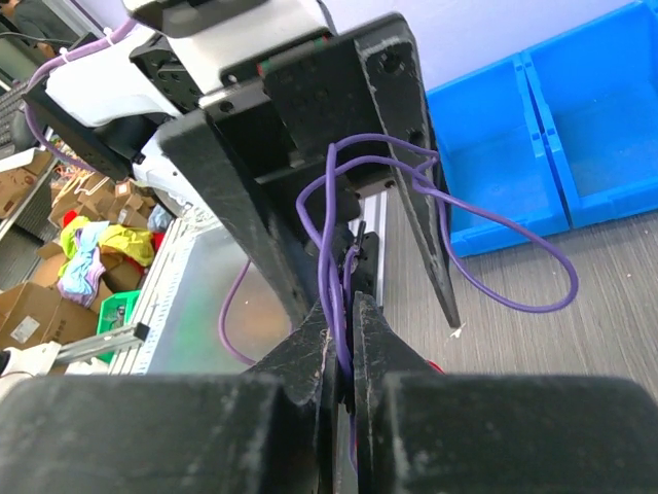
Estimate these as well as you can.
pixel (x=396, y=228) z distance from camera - 66.5 cm.
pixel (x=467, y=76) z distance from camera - 59.8 cm.
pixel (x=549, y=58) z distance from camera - 55.3 cm.
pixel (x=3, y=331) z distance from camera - 233.0 cm.
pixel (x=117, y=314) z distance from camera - 153.1 cm.
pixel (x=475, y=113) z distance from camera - 63.2 cm.
